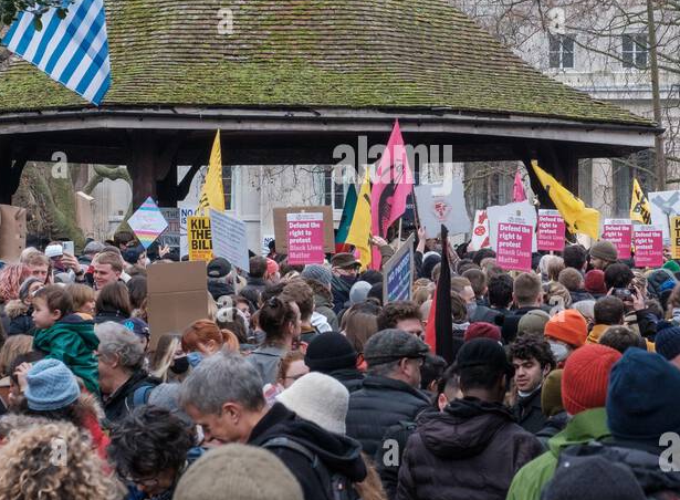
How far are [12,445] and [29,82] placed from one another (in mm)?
15968

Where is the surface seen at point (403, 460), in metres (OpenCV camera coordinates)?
(0.24, 0.80, 6.35)

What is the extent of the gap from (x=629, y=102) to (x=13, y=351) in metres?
46.1

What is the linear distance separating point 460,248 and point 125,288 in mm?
13804

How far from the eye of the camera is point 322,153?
891 inches

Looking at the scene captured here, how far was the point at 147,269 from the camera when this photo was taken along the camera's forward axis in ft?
36.4

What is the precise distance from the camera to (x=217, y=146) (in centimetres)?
1609

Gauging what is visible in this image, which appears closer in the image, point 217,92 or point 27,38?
point 27,38

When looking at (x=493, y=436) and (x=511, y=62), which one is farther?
(x=511, y=62)

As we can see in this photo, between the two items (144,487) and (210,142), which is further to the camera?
(210,142)

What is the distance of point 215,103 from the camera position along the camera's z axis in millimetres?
18196

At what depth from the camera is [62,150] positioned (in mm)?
21964

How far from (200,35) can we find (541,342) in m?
12.4

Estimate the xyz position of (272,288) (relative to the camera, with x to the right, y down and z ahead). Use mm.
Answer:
(-459, 260, 11410)

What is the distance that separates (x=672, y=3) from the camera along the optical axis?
33062 mm

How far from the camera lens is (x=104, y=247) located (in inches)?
853

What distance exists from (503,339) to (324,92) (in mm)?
8397

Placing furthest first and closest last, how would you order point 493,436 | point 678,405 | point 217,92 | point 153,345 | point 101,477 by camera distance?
1. point 217,92
2. point 153,345
3. point 493,436
4. point 678,405
5. point 101,477

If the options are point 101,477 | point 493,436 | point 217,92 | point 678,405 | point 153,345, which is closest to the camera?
point 101,477

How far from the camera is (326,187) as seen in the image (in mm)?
52636

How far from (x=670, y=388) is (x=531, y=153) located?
16.1 metres

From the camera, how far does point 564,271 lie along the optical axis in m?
13.7

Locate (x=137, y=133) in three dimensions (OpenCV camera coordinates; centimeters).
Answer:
(-229, -132, 1897)
